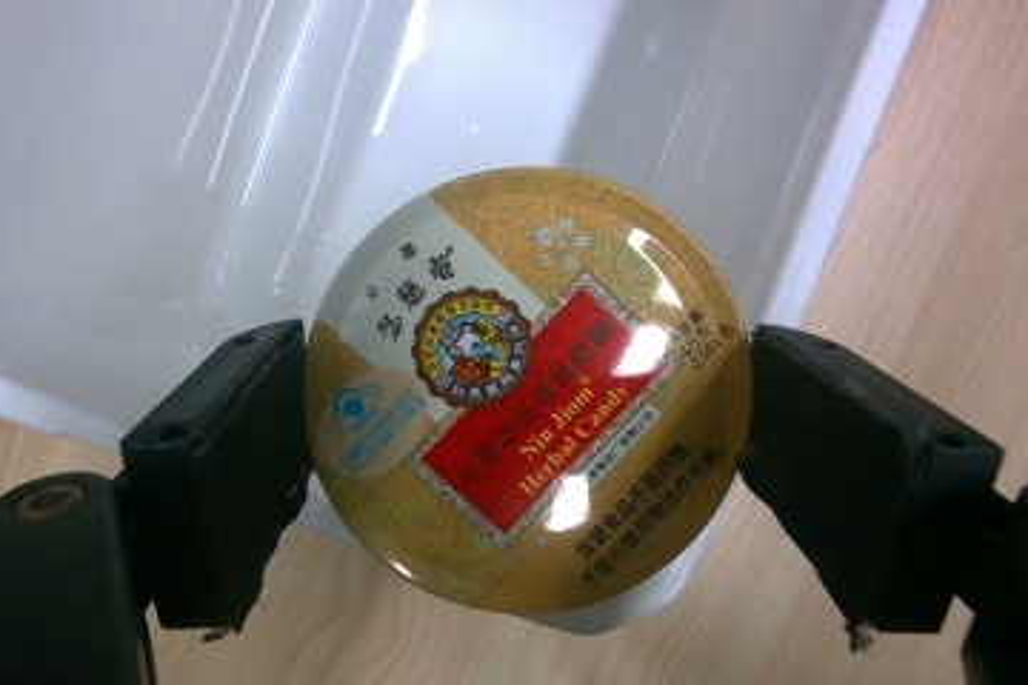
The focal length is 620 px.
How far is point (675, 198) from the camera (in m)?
0.24
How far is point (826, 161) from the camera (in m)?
0.10
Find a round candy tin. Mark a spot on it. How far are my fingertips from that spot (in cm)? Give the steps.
Where the fingertips would meet: pixel (521, 384), depth ≈ 11.4 cm
Round candy tin: pixel (529, 378), depth ≈ 8.8 cm
Ahead = object depth − fingertip depth = 8.8 − 11.4 = -2.6 cm
Right of the fingertips ≈ -0.1 cm
Down from the fingertips ≈ -0.2 cm
Straight-line distance = √(ahead² + right² + down²) = √((-2.6)² + (-0.1)² + (-0.2)²) = 2.6 cm
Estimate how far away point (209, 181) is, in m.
0.24
